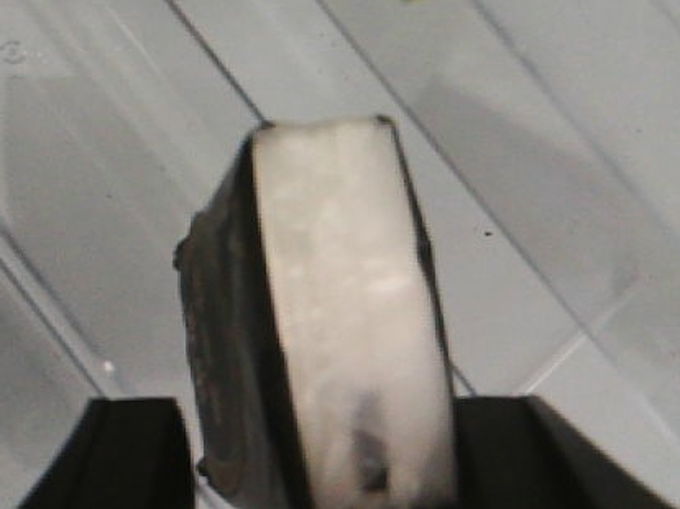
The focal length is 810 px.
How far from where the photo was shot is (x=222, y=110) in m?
0.271

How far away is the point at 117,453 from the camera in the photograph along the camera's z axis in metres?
0.098

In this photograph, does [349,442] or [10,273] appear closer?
[349,442]

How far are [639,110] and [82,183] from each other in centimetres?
21.1

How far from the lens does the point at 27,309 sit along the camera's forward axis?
23.9 centimetres

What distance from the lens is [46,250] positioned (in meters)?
0.244

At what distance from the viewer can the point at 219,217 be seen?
0.120 m

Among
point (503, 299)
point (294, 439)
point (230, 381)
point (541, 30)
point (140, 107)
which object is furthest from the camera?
point (541, 30)

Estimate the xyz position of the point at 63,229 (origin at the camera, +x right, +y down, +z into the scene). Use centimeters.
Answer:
(-8.6, -0.8, 24.7)

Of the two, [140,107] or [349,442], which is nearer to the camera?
[349,442]

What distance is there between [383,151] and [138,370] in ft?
0.512

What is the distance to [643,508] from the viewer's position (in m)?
0.087

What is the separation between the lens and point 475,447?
10.4 cm

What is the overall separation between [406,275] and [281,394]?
0.076 ft

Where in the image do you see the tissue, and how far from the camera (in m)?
[335, 294], 0.104 m

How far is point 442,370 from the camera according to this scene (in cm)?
10.7

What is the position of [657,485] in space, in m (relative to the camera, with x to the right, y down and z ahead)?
(0.108, 0.079, 0.286)

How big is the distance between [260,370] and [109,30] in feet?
0.649
